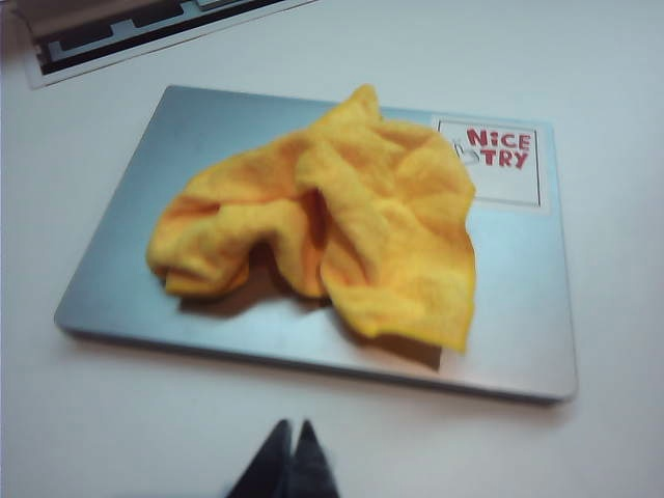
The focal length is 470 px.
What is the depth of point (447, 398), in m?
0.292
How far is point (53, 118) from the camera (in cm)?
41.7
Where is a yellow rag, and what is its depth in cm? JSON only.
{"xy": [358, 199], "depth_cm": 27.2}
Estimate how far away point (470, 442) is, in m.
0.279
